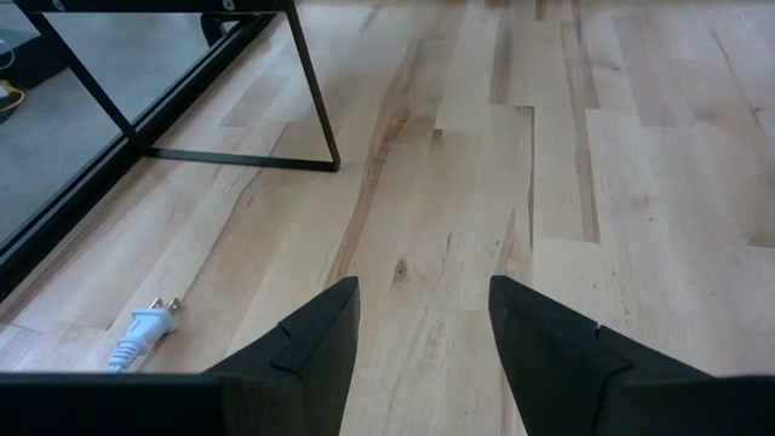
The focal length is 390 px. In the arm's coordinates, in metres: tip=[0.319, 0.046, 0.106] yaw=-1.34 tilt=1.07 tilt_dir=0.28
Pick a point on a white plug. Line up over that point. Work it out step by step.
White plug: pixel (154, 322)
Going straight down, the gripper lands at: (436, 414)
Error right in the picture ≈ -0.164 m
Error up in the picture ≈ 0.051 m
Picture right, in the arm's axes = (cos(yaw), sin(yaw)) = (cos(-1.34), sin(-1.34)) = (0.229, -0.973)
Picture up, in the arm's axes = (-sin(yaw), cos(yaw)) = (0.973, 0.229)
Move = error right × picture right + error up × picture up = -0.164 × (0.229, -0.973) + 0.051 × (0.973, 0.229) = (0.012, 0.171) m
New position = tip + move = (0.319, 0.046) + (0.012, 0.171) = (0.331, 0.217) m
Distance to move = √(0.012² + 0.171²) = 0.171 m
Lined up before moving (within 0.02 m)? 0.171 ≥ 0.02, so no
